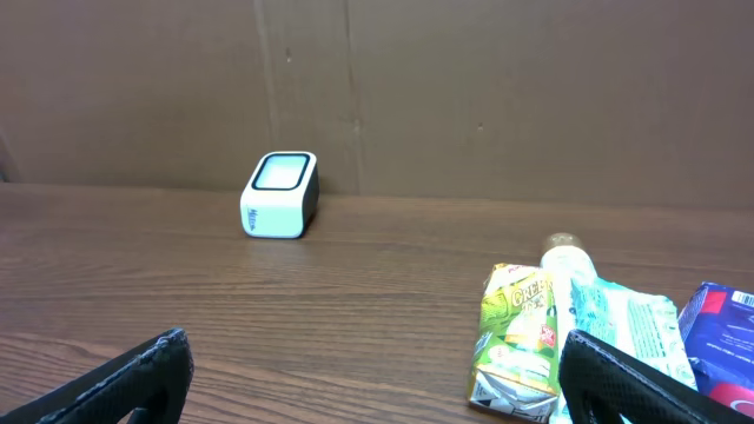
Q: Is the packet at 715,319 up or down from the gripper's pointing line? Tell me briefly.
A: Go down.
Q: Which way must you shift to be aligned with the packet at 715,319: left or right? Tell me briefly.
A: Should be right.
